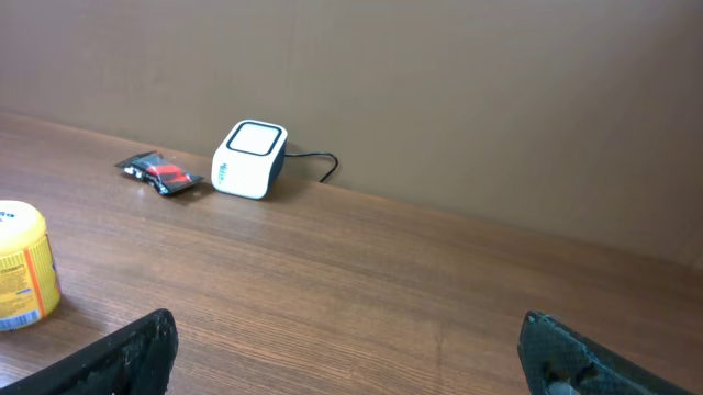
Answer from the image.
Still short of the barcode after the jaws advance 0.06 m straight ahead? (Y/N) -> Y
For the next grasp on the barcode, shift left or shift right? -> Left
